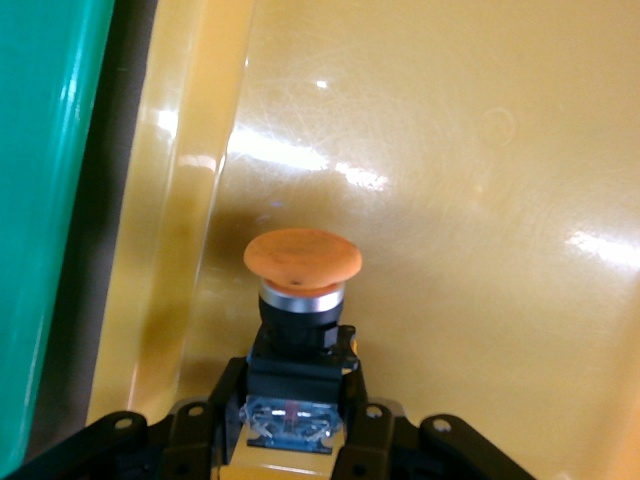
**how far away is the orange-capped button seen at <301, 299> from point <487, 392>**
About 4.5 inches.

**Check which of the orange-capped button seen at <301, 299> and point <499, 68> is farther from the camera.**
Point <499, 68>.

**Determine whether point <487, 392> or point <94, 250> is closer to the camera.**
Point <94, 250>.

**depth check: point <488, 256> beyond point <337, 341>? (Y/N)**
Y.

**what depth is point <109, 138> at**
About 5.8 inches.

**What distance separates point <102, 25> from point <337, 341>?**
About 5.2 inches.

